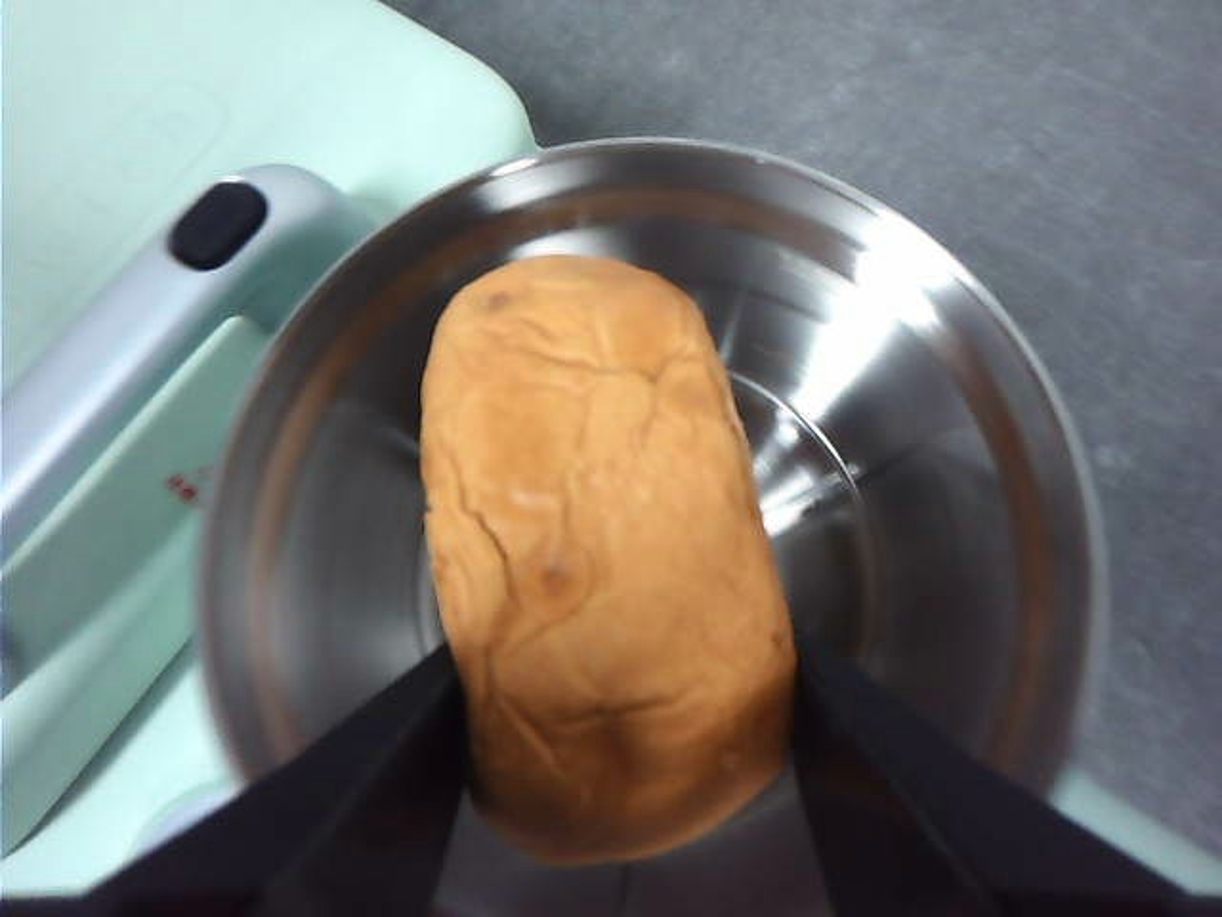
the potato length: 3.3 in
the steamer or the potato farther away: The steamer
required jaw opening for the potato: 1.7 in
